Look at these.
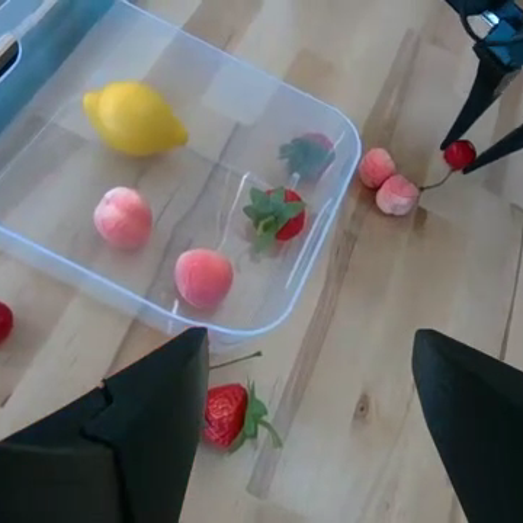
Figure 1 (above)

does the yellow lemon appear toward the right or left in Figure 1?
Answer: Left.
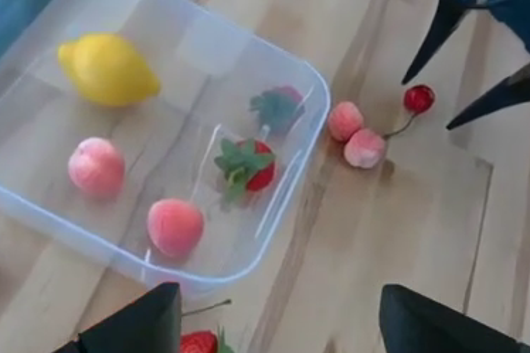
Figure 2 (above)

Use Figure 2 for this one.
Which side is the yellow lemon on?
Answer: Left.
